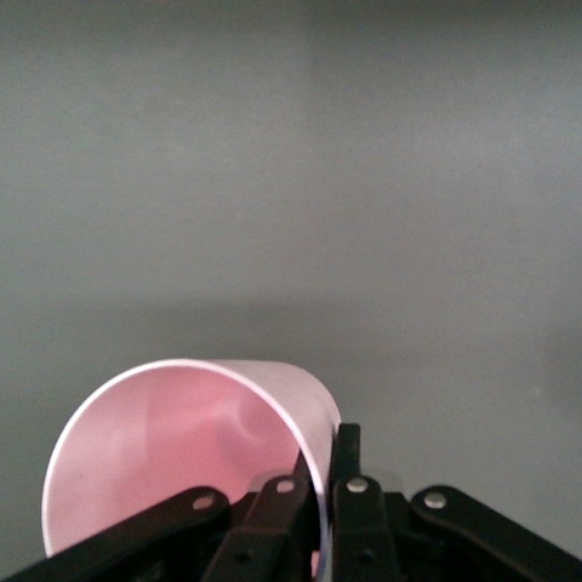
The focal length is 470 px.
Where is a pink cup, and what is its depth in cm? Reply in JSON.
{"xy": [187, 455], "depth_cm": 20.6}
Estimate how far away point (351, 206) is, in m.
0.401
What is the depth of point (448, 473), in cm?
44.5
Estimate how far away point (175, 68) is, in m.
0.388
